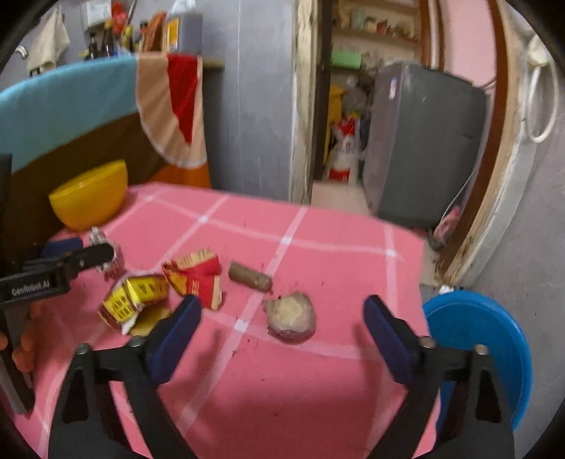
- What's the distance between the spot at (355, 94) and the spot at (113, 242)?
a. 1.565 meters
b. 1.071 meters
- a
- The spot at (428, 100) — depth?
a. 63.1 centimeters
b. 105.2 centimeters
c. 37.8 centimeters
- a
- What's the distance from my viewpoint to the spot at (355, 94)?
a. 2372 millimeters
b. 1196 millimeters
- b
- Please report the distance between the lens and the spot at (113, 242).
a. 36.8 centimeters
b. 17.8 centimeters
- b
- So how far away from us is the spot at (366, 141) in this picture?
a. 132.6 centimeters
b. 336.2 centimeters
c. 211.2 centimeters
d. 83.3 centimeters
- a
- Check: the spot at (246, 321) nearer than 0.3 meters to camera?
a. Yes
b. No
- a
